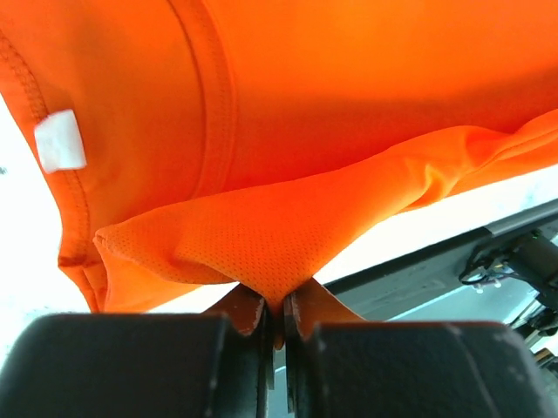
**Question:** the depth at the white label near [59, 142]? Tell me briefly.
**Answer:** 13.8 centimetres.

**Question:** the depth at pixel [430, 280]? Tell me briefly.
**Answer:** 44.7 centimetres.

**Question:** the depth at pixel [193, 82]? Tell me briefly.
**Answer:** 15.5 centimetres.

